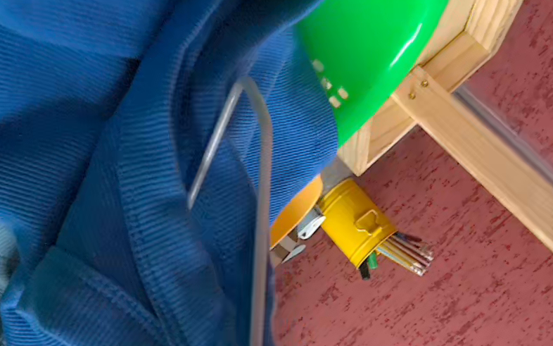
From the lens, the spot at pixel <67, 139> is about 16.5 cm away.
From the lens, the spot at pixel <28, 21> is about 13.8 cm away.
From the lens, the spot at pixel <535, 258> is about 84.8 cm away.
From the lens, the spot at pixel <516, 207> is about 56.0 cm away.
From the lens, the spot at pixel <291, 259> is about 92.7 cm away.
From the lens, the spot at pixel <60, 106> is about 16.6 cm away.
